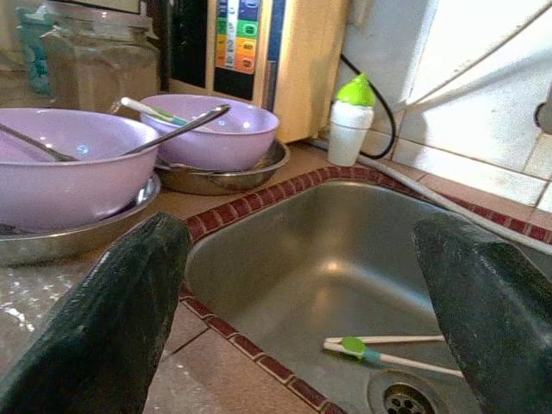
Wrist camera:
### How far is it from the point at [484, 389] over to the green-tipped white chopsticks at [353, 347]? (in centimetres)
Around 33.0cm.

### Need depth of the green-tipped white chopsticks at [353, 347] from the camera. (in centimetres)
Around 37.6cm.

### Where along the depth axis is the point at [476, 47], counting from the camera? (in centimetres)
Around 41.2cm.

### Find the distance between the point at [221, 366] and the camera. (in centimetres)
Around 16.5cm.

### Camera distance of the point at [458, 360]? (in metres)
Around 0.079m.

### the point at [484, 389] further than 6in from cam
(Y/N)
N.

